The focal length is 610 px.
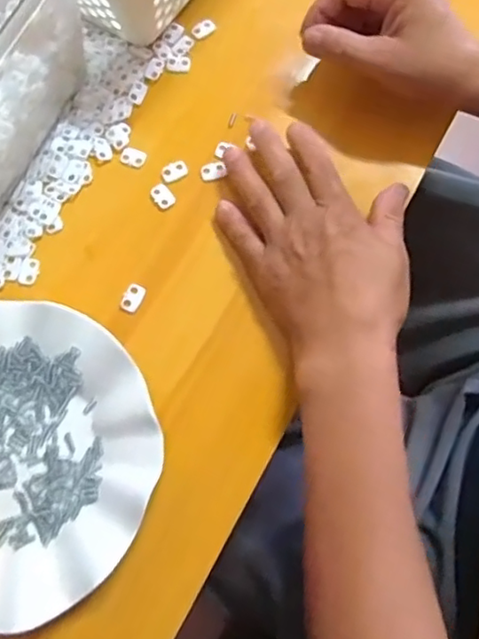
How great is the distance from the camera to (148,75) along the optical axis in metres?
0.451

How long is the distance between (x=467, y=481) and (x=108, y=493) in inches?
10.02

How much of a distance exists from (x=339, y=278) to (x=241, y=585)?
0.817ft

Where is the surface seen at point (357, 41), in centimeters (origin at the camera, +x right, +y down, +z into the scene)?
(8.2, -19.2, 39.1)

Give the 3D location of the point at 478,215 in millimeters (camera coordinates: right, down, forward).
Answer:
(203, -91, 508)

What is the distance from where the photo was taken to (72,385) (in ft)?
1.347

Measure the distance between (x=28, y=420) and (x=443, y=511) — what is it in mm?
298

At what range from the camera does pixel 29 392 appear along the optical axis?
413mm

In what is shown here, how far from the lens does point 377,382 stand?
0.372 metres

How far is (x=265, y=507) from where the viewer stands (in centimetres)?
47.5

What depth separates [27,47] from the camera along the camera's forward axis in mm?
387

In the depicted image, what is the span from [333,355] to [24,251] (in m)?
0.230

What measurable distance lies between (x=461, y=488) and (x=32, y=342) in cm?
32.1

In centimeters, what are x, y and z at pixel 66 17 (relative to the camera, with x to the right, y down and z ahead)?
(-12.0, -20.7, 38.5)

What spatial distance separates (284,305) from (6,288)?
196mm

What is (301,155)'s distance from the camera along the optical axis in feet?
1.360

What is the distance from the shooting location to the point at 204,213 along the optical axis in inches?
17.18

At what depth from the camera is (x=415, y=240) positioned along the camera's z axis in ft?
1.675
